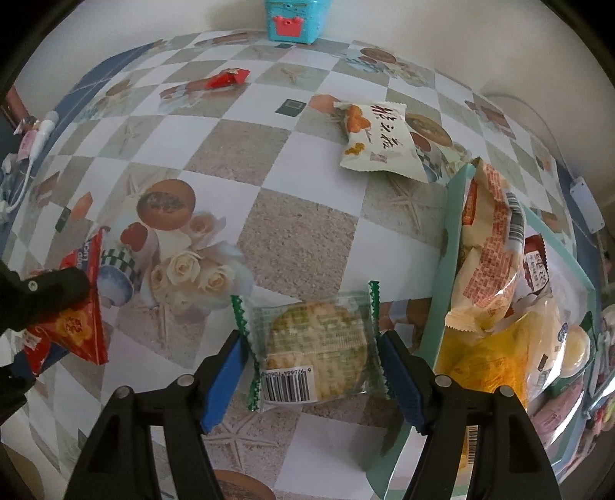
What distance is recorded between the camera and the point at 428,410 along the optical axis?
6.3cm

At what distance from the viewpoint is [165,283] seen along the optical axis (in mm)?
127

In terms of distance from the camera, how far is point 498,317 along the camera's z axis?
0.106 meters

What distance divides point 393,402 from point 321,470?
62 millimetres

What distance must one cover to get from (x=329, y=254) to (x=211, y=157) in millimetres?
116

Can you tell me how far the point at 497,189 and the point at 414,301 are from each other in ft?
0.289

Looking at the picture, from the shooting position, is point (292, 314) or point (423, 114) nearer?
point (292, 314)

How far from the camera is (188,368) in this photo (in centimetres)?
11.6

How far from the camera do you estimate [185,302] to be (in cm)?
12.5

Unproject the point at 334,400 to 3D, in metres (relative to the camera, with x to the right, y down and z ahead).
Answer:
(0.013, 0.074, 0.120)

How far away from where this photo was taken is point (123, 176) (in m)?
0.142

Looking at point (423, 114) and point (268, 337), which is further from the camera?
point (423, 114)

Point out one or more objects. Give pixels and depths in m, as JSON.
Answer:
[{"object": "tray", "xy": [442, 292], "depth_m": 0.124}, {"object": "cookie pack", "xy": [315, 346], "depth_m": 0.111}]

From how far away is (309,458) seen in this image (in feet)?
0.357

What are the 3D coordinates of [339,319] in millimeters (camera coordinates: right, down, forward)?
(14, 25, 118)

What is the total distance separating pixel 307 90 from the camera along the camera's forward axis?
0.182 m

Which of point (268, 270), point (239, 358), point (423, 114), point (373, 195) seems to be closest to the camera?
point (239, 358)

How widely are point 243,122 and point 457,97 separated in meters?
0.297
